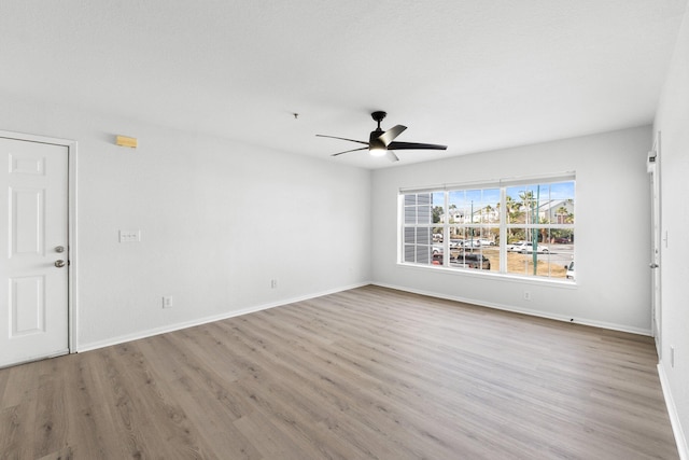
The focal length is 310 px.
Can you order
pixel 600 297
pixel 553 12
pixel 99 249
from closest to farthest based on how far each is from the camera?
pixel 553 12 → pixel 99 249 → pixel 600 297

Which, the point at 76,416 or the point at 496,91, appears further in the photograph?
the point at 496,91

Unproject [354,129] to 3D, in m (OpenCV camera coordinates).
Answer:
(0.13, -1.25, 3.86)

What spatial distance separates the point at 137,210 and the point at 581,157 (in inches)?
222

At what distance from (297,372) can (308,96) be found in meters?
2.53

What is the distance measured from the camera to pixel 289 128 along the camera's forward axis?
385 cm

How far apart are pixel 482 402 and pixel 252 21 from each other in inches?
119

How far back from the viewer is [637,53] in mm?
2139

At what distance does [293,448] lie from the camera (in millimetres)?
1841

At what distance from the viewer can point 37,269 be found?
3.03m

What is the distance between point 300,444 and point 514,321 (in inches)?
135

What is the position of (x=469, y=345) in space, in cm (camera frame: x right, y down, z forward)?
(137, 125, 336)

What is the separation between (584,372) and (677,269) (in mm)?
1323

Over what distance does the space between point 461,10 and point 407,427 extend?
2.56 m

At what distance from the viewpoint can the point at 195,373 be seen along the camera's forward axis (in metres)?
2.76

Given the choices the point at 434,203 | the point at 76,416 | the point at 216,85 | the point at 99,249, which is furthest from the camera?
the point at 434,203

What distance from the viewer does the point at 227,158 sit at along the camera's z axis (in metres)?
4.36

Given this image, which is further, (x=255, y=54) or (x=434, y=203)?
(x=434, y=203)

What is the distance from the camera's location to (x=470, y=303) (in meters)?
5.06

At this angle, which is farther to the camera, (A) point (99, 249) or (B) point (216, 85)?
(A) point (99, 249)

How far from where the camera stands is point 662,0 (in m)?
1.64

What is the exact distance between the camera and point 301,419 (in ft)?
6.92

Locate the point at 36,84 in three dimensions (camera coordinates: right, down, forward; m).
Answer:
(-2.63, -1.24, 2.63)
